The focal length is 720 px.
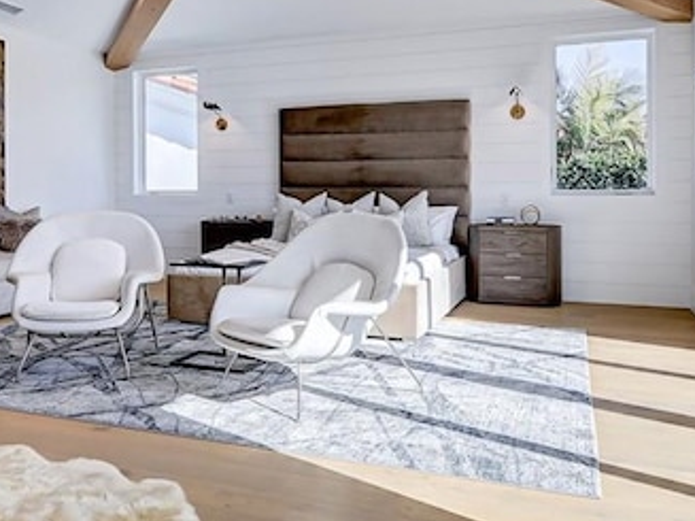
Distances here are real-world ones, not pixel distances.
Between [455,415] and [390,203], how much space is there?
3.62m

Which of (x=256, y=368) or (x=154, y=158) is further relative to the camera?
(x=154, y=158)

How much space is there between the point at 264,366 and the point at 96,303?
109 cm

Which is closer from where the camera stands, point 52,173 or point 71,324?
point 71,324

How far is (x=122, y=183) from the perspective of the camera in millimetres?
8581

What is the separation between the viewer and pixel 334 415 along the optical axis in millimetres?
3529

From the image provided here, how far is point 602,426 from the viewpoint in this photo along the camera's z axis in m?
3.47

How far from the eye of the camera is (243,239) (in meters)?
7.58

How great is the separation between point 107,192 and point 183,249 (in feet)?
4.06

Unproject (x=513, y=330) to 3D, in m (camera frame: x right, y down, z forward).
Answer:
(1.19, 0.50, 5.51)

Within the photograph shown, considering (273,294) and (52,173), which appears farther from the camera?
(52,173)

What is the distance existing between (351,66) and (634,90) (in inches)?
107

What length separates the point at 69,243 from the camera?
4.54m

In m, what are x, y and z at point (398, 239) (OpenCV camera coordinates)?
(0.25, -0.12, 3.81)

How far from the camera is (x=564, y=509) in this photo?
2.61 m

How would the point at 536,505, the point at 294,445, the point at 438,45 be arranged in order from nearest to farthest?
the point at 536,505 < the point at 294,445 < the point at 438,45

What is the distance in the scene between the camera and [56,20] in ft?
22.7

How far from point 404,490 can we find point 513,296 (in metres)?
4.16

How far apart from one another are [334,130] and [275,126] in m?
0.78

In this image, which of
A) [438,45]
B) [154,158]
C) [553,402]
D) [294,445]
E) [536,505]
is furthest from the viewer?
[154,158]

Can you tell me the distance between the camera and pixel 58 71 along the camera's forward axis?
7512 millimetres

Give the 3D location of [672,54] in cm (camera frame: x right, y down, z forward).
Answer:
(283, -183, 653)

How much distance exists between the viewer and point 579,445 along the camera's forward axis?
3211 mm
